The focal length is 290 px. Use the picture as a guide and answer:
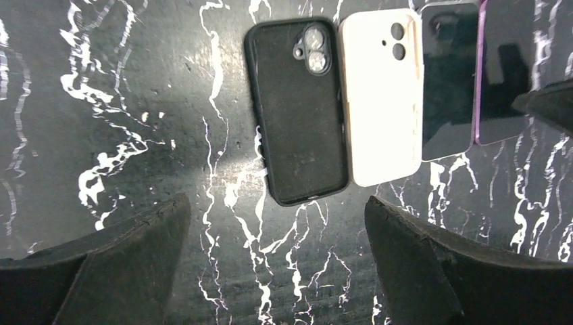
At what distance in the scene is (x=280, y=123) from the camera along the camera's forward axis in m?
0.248

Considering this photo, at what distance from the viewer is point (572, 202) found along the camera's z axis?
398 millimetres

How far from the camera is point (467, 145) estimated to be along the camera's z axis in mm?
315

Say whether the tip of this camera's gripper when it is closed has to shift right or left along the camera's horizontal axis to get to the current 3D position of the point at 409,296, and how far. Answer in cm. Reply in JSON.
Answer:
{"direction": "right", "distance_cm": 4.6}

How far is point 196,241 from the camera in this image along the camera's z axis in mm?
251

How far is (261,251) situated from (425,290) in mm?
199

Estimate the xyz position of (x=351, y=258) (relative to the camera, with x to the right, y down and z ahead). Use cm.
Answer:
(7.3, 9.7, 30.5)

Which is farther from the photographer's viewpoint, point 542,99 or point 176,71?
point 542,99

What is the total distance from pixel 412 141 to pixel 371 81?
2.91 inches

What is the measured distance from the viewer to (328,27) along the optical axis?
0.796ft

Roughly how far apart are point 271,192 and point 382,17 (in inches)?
7.11

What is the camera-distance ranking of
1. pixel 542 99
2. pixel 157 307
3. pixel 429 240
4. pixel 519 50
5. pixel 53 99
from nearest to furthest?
pixel 429 240 → pixel 157 307 → pixel 53 99 → pixel 542 99 → pixel 519 50

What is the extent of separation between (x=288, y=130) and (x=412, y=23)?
149 millimetres

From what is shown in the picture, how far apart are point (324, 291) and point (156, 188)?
0.645 ft

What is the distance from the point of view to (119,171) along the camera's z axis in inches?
8.68

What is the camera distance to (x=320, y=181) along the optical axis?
272mm

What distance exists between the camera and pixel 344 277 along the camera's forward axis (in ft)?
1.010

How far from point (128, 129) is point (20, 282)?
0.598 feet

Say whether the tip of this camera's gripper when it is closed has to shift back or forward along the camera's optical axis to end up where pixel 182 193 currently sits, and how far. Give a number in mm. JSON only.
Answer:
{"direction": "forward", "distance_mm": 88}

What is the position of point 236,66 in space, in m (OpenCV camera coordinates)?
(-0.035, -0.078, 0.228)

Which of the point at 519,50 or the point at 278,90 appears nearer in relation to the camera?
the point at 278,90

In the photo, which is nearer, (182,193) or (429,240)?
(429,240)

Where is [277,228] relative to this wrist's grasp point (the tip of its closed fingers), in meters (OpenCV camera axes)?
(-0.001, 0.041, 0.122)

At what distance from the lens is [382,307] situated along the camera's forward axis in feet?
1.098

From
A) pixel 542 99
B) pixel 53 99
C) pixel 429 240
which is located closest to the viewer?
pixel 429 240

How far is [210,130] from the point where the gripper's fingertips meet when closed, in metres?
0.110

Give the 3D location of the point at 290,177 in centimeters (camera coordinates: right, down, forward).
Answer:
(0.8, 1.0, 26.2)
